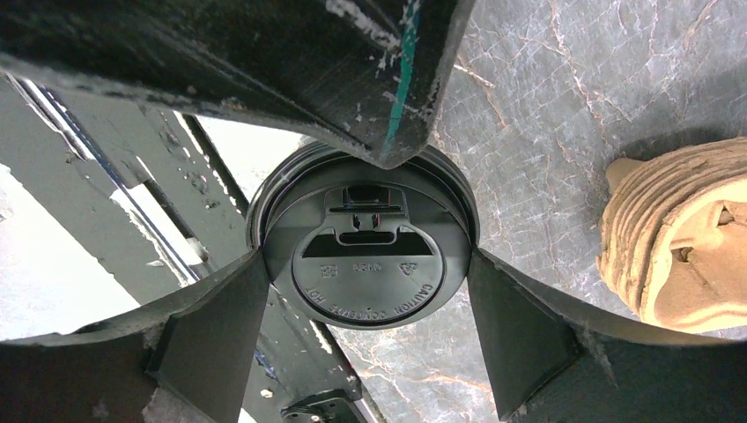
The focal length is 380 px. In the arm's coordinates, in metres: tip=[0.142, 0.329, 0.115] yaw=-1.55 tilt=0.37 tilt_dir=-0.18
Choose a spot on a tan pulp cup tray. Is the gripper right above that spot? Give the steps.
Tan pulp cup tray: at (654, 241)
Spot straight below the gripper: (367, 255)
Error right in the picture: about 0.149 m
Error up in the picture: about -0.019 m, ignoring height (the point only appears above the landing spot because of the viewpoint)
Picture right, in the arm's axes = (cos(yaw), sin(yaw)) = (cos(-1.55), sin(-1.55)) = (0.021, -1.000)
Picture up, in the arm's axes = (-sin(yaw), cos(yaw)) = (1.000, 0.021)
Move = error right * picture right + error up * picture up = 0.149 * (0.021, -1.000) + (-0.019) * (1.000, 0.021) = (-0.016, -0.149) m
Goal = tip + move = (0.142, 0.329) + (-0.016, -0.149) = (0.126, 0.180) m
Length of the move = sqrt((-0.016)^2 + (-0.149)^2) = 0.150 m
Lined up (within 0.02 m)? 0.150 >= 0.02, so no
